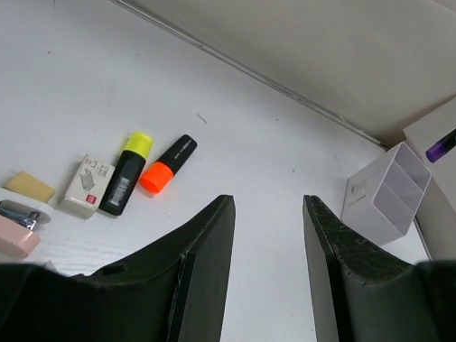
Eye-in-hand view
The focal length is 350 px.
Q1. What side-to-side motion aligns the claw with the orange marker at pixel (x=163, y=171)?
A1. Left 0.127 metres

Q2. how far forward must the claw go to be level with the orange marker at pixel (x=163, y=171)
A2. 0.164 metres

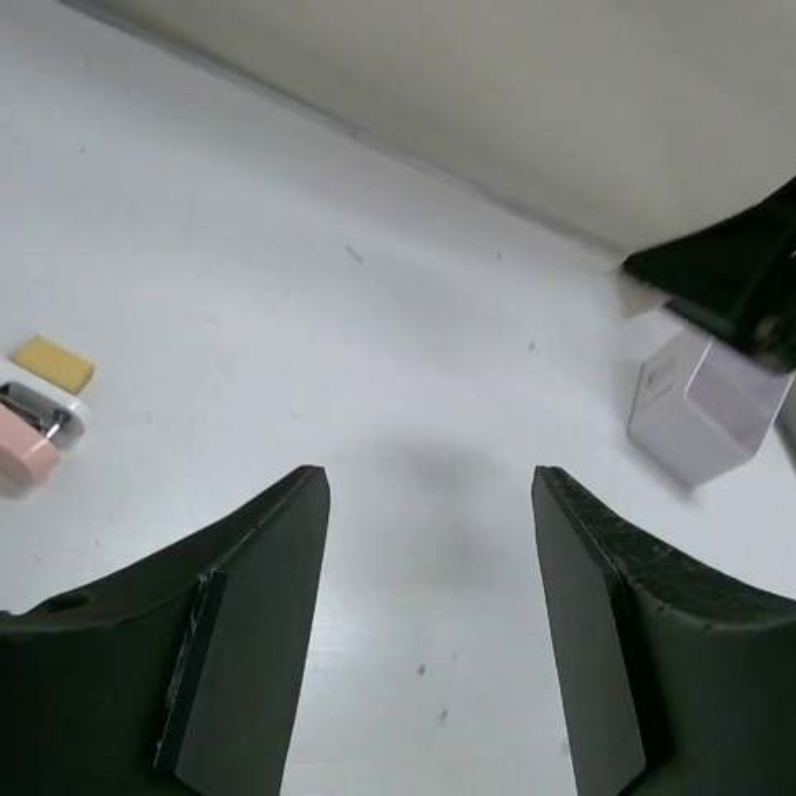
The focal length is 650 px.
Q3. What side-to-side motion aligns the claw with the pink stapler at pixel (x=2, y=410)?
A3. Left 0.199 metres

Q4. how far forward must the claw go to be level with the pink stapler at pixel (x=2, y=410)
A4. 0.102 metres

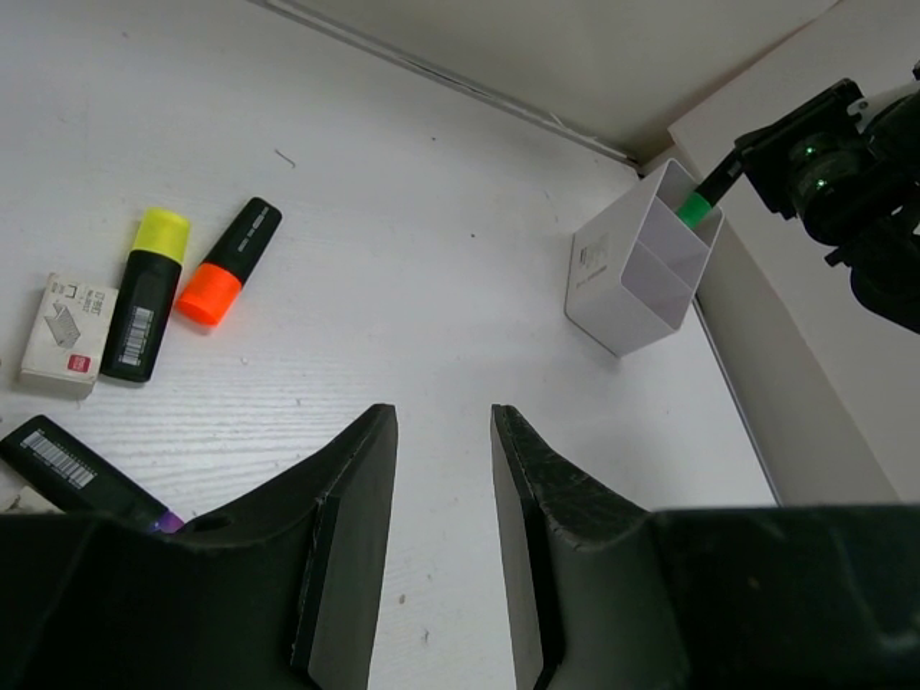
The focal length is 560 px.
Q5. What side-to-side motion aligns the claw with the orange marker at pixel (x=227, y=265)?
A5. Left 0.136 metres

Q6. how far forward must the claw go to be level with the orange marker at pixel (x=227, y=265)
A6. 0.174 metres

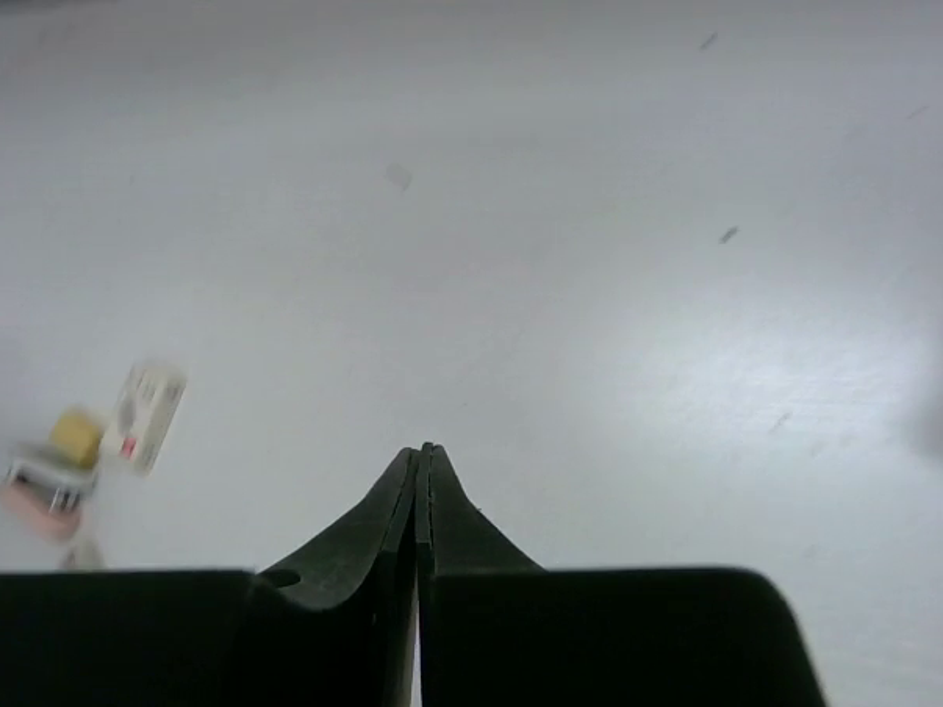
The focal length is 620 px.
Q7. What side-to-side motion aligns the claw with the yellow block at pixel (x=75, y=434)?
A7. Left 0.221 metres

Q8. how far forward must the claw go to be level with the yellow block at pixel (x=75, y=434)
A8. 0.136 metres

